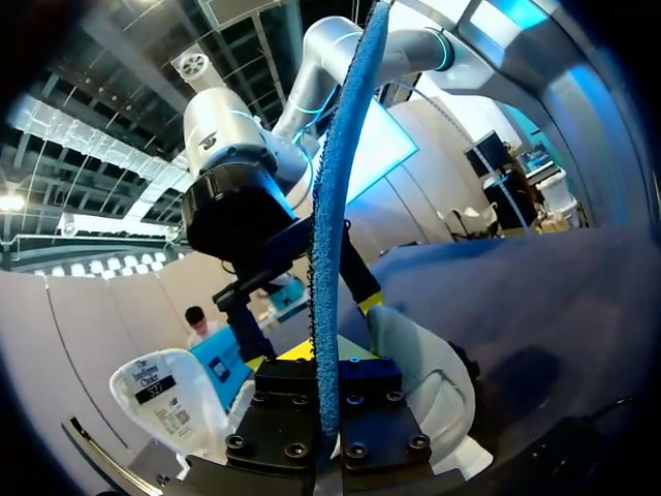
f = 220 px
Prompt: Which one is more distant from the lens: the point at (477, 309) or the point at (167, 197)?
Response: the point at (167, 197)

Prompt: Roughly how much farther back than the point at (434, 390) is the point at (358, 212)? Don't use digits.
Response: two hundred four centimetres

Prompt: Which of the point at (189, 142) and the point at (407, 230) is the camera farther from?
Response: the point at (407, 230)

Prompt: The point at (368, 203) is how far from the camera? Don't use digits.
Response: two hundred ten centimetres

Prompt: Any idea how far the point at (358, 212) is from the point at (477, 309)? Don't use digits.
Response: one hundred ninety-seven centimetres

